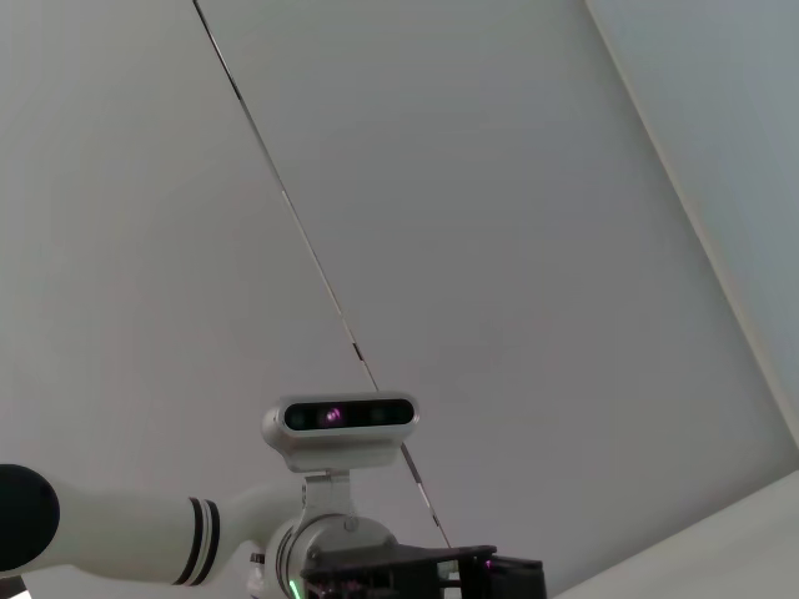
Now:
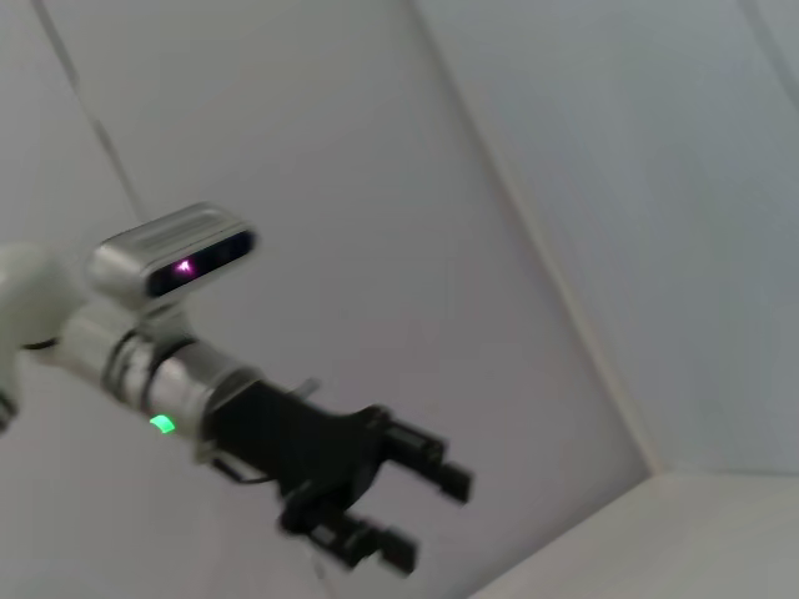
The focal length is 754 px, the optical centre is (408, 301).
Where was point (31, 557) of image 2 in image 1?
[171, 490]
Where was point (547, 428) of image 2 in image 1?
[692, 404]
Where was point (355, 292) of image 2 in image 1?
[491, 249]
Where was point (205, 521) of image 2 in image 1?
hidden
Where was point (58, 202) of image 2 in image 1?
[202, 148]
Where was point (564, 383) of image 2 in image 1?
[716, 357]
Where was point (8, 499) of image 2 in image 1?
[151, 434]
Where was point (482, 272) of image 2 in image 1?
[631, 232]
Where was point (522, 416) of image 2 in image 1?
[665, 389]
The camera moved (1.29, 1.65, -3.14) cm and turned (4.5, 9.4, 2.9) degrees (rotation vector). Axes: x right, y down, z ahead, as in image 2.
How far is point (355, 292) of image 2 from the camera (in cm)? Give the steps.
Match in image 1: (491, 249)
Lens distortion: small
With the camera's turn undone = (491, 249) rotated by (-4.5, -9.4, -2.9) degrees = (366, 308)
Shift in y = 308 - 292 = 16 px
Pixels from centre = 308 - 301 = 7 px
Depth = (focal length · move down - pixels from centre · move ahead) / shift = (754 · 1.65 - 7 · (-3.14)) / 16 = (1244.1 - (-21.98)) / 16 = 1266.08 / 16 = 79.1 cm
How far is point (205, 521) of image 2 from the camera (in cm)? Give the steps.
Match in image 1: hidden, so can't triangulate
Estimated depth ≈ 74.7 cm
